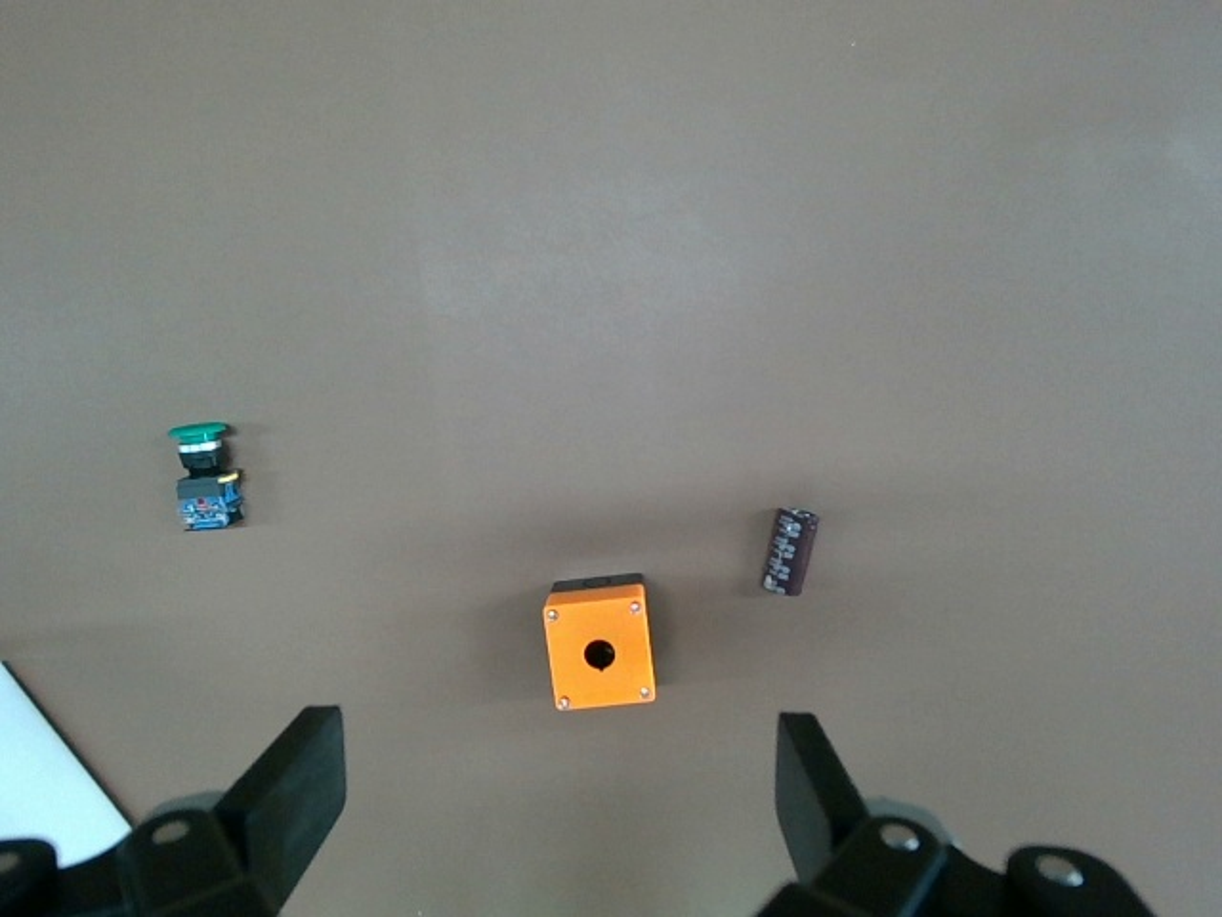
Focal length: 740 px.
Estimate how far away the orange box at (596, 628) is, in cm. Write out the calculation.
Physical size ~ 9.0 cm
Endpoints: (591, 580), (605, 705)
Apparent size = sqrt((605 - 591)**2 + (705 - 580)**2) = 126 px
Distance from the camera = focal length * physical size / apparent size = 740 * 9.0 / 126 = 52.9 cm
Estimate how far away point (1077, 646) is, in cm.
58.0
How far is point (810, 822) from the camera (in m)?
0.12
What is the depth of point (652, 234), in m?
0.54
